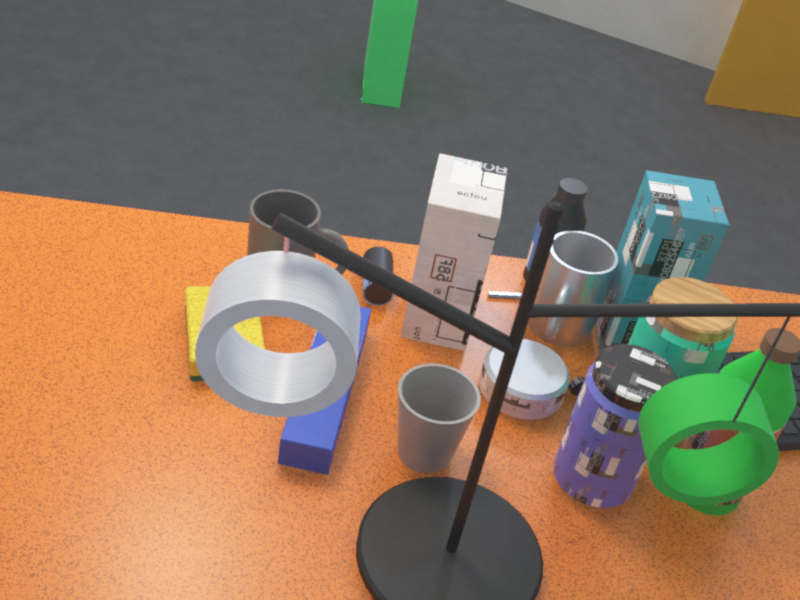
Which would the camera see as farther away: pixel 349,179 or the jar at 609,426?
Pixel 349,179
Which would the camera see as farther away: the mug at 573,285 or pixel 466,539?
The mug at 573,285
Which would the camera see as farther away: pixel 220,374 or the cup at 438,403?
The cup at 438,403
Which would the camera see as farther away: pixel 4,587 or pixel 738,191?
Pixel 738,191
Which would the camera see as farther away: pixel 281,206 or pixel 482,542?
Pixel 281,206
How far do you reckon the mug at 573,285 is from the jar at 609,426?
21.1 cm
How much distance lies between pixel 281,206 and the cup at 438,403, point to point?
28.2 cm
